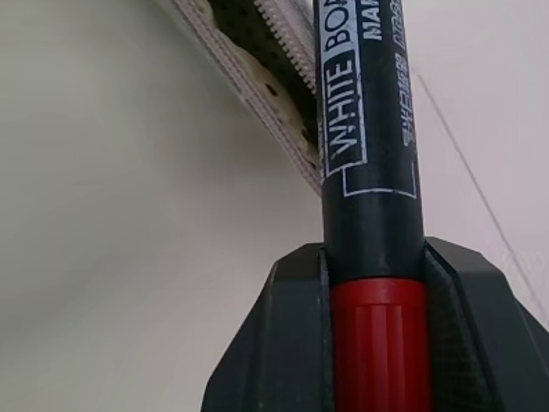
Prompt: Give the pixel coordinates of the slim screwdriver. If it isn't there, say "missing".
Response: missing

Prompt: Where along the depth axis is the point at (412, 176), counting from the camera? Give it in inches.
Response: 3.7

Prompt: Estimate the true distance between the point at (423, 409) and the red marker seen at (365, 105). Give it in inches. If it isn't there, say "missing".
Response: 2.0

